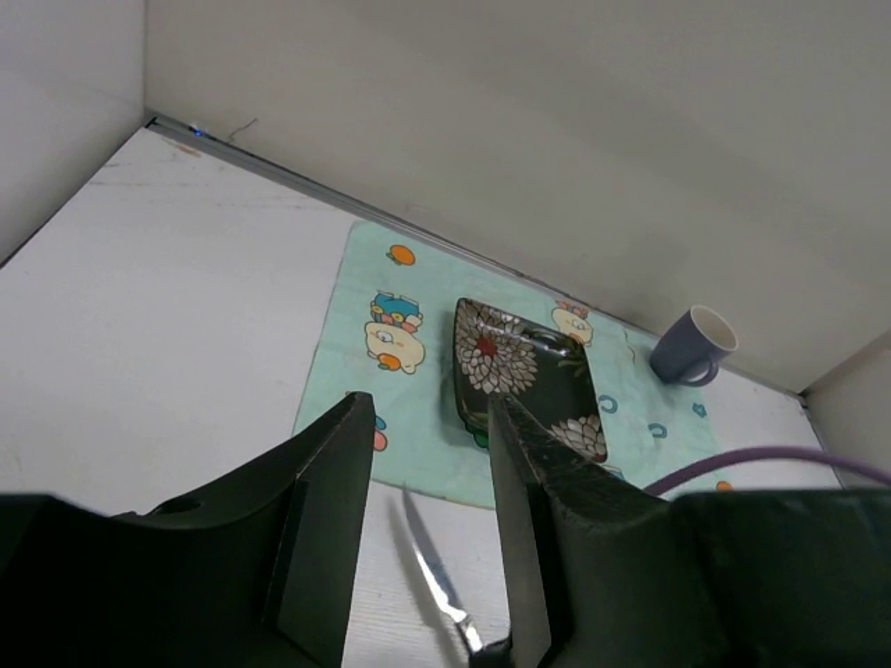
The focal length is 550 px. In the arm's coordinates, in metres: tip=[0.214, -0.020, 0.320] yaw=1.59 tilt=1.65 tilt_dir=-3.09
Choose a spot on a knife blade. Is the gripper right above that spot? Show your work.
Knife blade: pixel (425, 571)
Going straight down, the gripper lands: below the picture
Error right in the picture ≈ 0.131 m
Error up in the picture ≈ 0.085 m
Picture right, in the arm's axes = (cos(yaw), sin(yaw)) = (cos(1.59), sin(1.59)) = (-0.019, 1.000)
Picture up, in the arm's axes = (-sin(yaw), cos(yaw)) = (-1.000, -0.019)
Move = error right × picture right + error up × picture up = 0.131 × (-0.019, 1.000) + 0.085 × (-1.000, -0.019) = (-0.087, 0.129) m
Target = tip + move = (0.214, -0.020) + (-0.087, 0.129) = (0.127, 0.109) m
Distance to move = √((-0.087)² + 0.129²) = 0.156 m
Lined up (within 0.02 m)? 0.156 ≥ 0.02, so no
